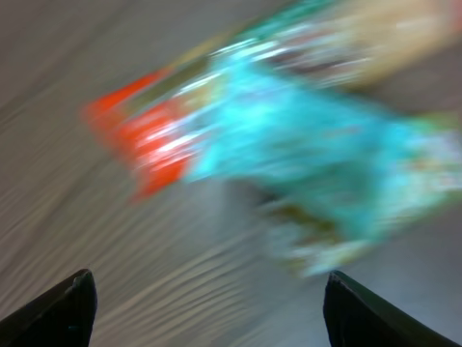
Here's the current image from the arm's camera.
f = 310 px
left/right shift for the green packet at (437, 173): 14 centimeters right
fingertip approach distance the green packet at (437, 173): 10 centimeters
